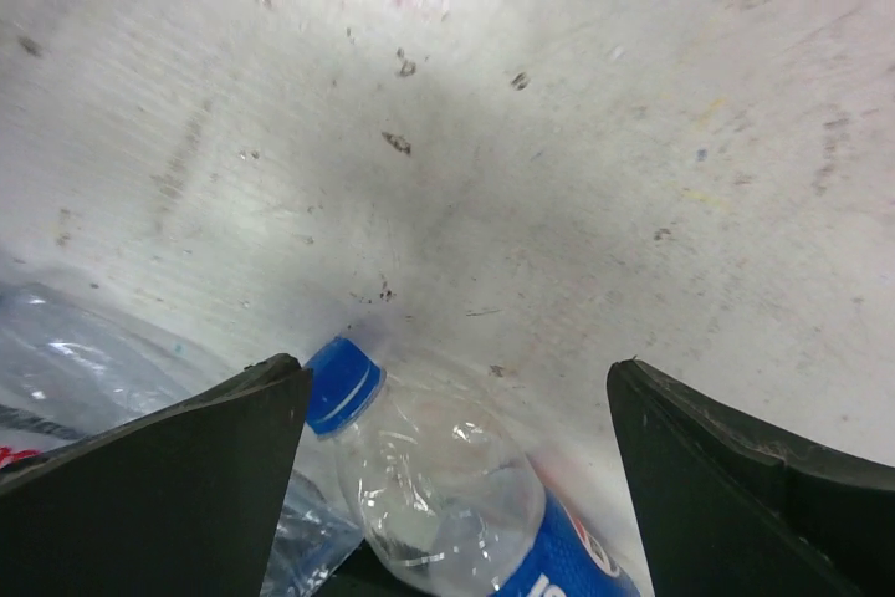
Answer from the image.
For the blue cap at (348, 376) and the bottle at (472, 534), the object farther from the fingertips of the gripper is the bottle.
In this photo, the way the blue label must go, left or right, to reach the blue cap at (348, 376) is left.
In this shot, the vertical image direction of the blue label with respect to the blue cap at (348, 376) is down.
